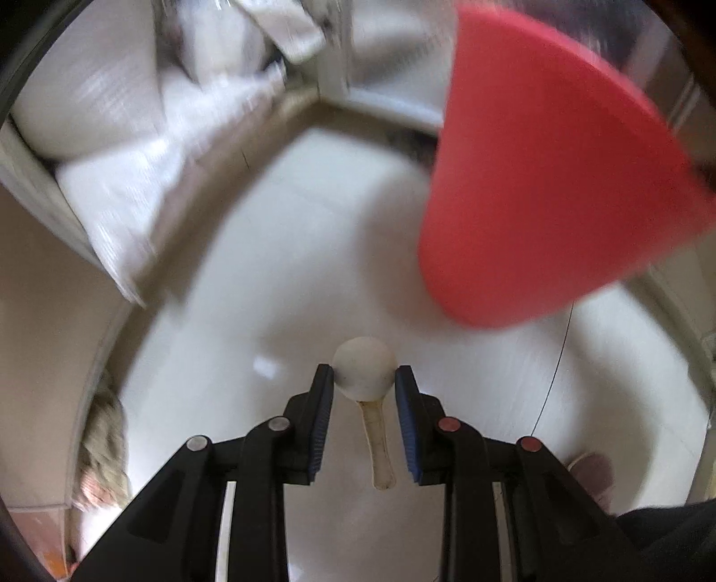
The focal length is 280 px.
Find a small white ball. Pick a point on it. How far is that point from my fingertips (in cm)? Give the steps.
Where the fingertips would meet: pixel (361, 374), depth ≈ 13.1 cm
Small white ball: pixel (364, 364), depth ≈ 11.9 cm
Forward = object depth - fingertip depth = 11.9 - 13.1 = -1.2 cm
Right of the fingertips ≈ 0.1 cm
Down from the fingertips ≈ -0.8 cm
Total distance = sqrt(forward^2 + right^2 + down^2) = sqrt((-1.2)^2 + 0.1^2 + (-0.8)^2) = 1.4 cm
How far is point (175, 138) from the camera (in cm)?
15.1
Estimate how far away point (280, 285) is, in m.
0.23
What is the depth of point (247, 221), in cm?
25.0
